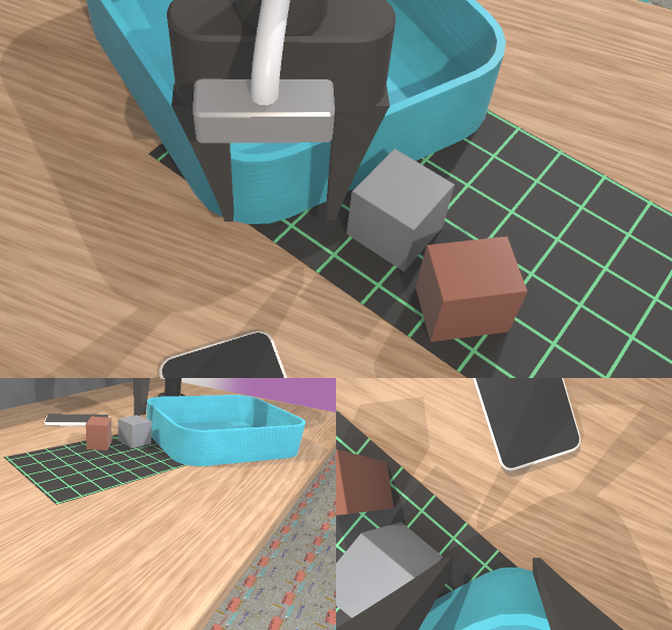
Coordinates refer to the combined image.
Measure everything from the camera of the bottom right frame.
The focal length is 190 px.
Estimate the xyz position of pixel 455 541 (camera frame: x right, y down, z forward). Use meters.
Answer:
(-0.047, 0.036, 0.184)

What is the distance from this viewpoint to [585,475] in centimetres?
18.1

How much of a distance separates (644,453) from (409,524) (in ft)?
0.761

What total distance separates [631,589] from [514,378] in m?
0.227

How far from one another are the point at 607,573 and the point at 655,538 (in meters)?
0.057

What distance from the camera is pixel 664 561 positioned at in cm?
18.6

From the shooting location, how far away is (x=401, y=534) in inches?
6.53

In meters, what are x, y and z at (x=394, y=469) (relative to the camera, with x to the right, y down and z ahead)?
(-0.103, -0.032, 0.181)

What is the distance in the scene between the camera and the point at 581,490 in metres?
0.182

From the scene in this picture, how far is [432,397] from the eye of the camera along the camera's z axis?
178 millimetres

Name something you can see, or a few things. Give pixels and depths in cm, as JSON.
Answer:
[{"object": "block", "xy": [380, 566], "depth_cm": 13.3}]

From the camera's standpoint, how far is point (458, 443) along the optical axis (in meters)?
0.180

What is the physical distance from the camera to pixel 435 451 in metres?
0.181

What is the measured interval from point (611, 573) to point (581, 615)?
5.02 inches

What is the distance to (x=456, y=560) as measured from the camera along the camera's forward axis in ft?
0.608
